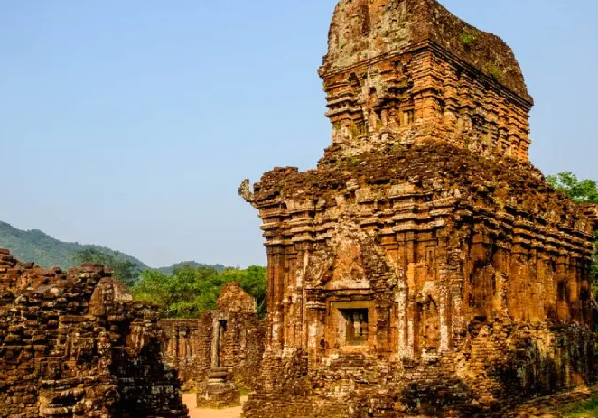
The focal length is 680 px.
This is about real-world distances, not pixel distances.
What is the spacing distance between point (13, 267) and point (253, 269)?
155 feet

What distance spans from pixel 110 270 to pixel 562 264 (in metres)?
13.1

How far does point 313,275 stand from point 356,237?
143cm

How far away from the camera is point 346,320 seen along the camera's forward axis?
16.5 m

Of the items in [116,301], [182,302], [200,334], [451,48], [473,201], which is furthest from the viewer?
[182,302]

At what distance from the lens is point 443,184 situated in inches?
576

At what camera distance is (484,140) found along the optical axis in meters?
19.1

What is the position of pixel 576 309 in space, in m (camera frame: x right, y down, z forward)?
(7.86, 2.84, 19.42)

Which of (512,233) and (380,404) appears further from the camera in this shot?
(512,233)

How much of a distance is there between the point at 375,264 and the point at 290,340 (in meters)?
3.10

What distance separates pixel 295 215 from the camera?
17173 millimetres

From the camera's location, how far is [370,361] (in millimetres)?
15249

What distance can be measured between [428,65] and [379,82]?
1.43 meters

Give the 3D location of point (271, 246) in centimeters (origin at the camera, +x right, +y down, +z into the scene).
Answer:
(-71, 98, 1759)

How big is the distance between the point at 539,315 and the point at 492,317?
316cm

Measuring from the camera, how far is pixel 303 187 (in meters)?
17.2

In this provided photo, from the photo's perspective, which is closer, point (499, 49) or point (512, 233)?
point (512, 233)

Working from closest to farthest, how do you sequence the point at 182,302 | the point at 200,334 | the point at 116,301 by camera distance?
the point at 116,301 → the point at 200,334 → the point at 182,302

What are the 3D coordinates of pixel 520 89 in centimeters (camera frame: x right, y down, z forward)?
(678, -364, 2103)

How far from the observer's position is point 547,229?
1814 cm

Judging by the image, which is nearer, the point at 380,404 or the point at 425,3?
the point at 380,404

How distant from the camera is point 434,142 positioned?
16534 millimetres

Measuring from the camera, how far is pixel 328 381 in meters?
15.7
